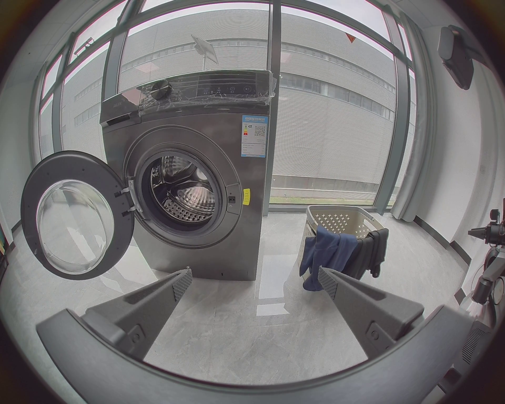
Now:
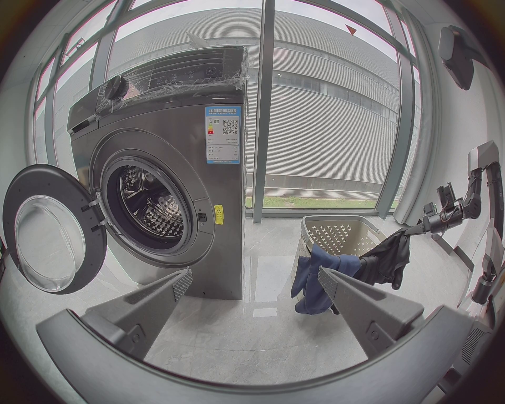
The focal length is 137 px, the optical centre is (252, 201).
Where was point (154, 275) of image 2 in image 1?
[174, 260]
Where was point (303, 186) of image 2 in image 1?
[306, 183]
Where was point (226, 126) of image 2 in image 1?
[257, 130]
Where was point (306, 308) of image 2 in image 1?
[313, 283]
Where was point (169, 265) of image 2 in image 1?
[192, 247]
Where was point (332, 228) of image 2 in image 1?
[333, 217]
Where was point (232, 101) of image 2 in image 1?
[262, 112]
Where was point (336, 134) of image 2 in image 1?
[336, 135]
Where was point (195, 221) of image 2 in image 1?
[225, 203]
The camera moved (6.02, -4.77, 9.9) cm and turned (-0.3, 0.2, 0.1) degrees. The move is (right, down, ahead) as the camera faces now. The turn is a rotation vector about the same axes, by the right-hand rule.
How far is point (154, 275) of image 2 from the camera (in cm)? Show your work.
In image 1: (174, 260)
Lens distortion: too large to triangulate
Depth ≈ 46.3 cm
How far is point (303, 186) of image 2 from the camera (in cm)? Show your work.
In image 1: (306, 183)
Lens distortion: small
With the camera's turn undone = (306, 183) rotated by (0.3, -0.2, -0.1) degrees = (305, 182)
Shift in y = 182 - 186 = -4 px, too small to triangulate
Depth ≈ 118.8 cm
